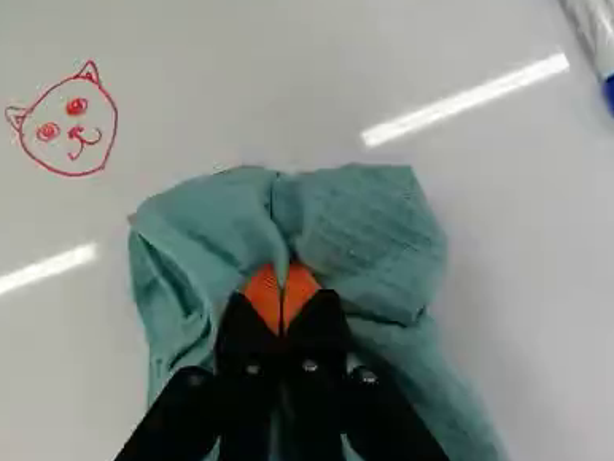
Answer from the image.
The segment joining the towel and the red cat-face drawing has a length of 9.1 inches.
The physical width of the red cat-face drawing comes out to 2.8 inches.
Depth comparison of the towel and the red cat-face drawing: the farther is the red cat-face drawing.
